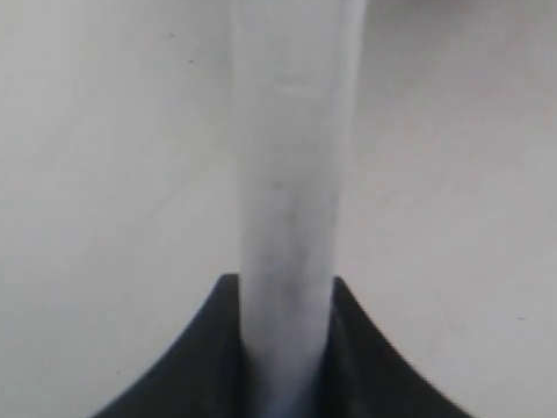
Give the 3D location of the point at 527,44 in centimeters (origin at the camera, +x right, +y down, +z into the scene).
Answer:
(10.3, -6.8, 23.3)

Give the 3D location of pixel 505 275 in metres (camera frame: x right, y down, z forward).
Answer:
(0.107, 0.031, 0.274)

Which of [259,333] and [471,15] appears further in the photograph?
[471,15]

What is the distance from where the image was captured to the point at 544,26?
0.228 meters

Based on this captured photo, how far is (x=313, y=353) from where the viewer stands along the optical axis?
0.098 metres

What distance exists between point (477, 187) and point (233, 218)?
0.426 feet

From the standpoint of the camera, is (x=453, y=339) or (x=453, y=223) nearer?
(x=453, y=223)

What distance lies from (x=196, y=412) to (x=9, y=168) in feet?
1.119

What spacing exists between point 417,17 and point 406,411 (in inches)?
8.16

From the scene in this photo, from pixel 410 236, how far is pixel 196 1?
0.158 m

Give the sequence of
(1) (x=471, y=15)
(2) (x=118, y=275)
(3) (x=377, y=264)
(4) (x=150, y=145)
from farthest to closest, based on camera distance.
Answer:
(2) (x=118, y=275) > (4) (x=150, y=145) > (3) (x=377, y=264) > (1) (x=471, y=15)

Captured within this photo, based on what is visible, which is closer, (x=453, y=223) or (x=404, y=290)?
(x=453, y=223)

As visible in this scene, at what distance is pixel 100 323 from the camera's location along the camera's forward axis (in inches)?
15.24

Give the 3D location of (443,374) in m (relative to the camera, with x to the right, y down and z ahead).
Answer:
(0.086, 0.085, 0.306)

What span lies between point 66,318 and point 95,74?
17.4cm

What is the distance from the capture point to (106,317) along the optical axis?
38.4cm

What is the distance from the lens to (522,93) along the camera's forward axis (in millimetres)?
241

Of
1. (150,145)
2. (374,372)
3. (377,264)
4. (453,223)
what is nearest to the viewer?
(374,372)

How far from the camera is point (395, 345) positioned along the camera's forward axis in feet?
1.018

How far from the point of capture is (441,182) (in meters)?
0.268

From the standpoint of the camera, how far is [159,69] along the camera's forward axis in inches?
11.82

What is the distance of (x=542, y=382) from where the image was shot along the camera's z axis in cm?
28.7
